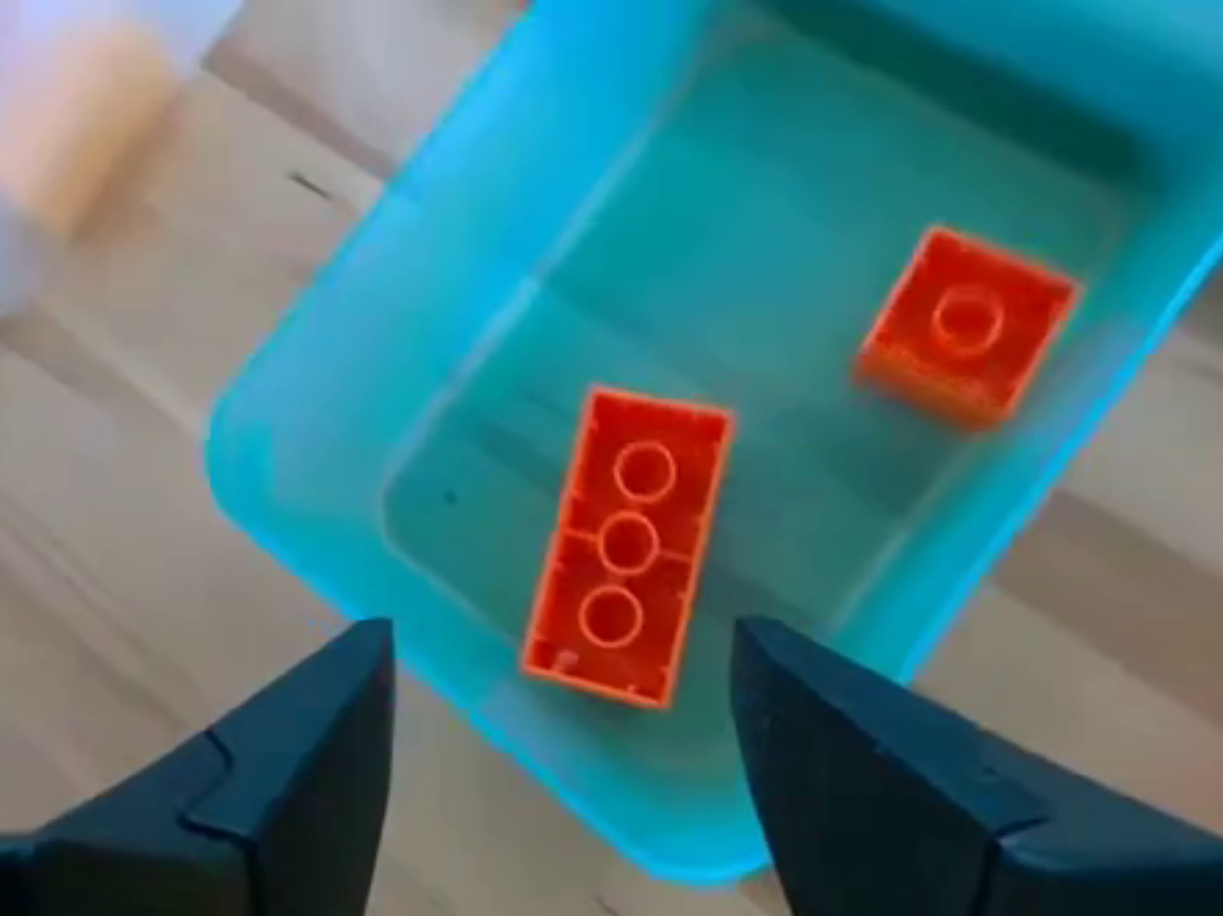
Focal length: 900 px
At full length, the orange block near [651, 446] measures close to 2.6 inches.
The orange block near [651, 446] is approximately 1.2 inches in width.
Going straight from the orange block near [651, 446] to the teal bin near [646, 225] covers 2.7 inches.
The distance from the camera to the teal bin is 9.1 inches.
